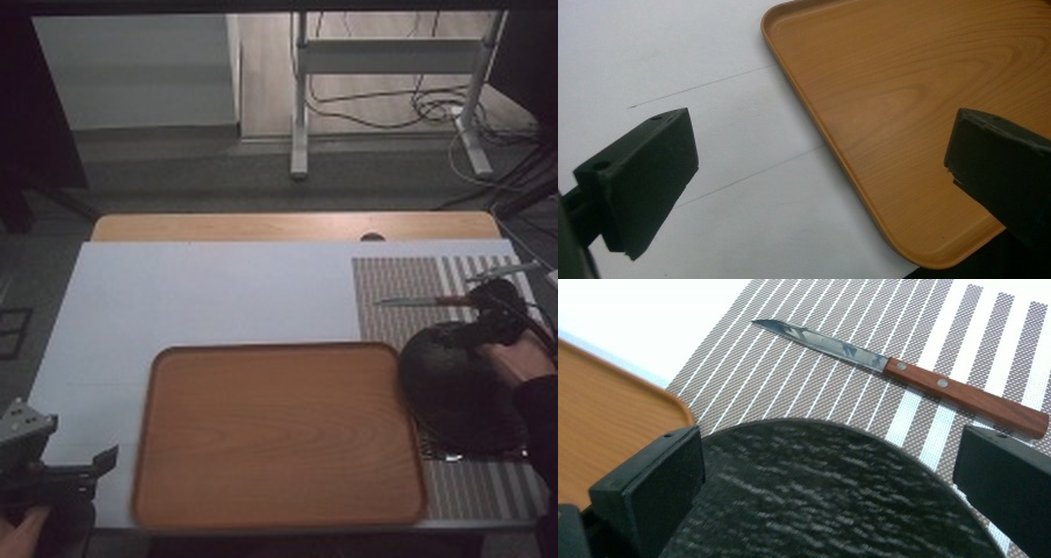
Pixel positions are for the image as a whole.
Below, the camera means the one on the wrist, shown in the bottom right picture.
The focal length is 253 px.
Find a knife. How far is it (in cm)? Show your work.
Pixel: (907, 375)
Endpoints: (756, 319), (1045, 429)
Size in pixels = √((1045 - 756)² + (429 - 319)²) = 309 px
Physical size ≈ 20.1 cm
Distance = focal length · physical size / size in pixels = 253 · 20.1 / 309 = 16.5 cm
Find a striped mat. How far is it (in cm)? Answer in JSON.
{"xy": [791, 378], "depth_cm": 17.6}
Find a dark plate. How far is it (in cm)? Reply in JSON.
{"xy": [832, 493], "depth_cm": 13.0}
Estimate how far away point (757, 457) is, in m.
0.136
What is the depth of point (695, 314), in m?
0.204
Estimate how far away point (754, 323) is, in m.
0.197
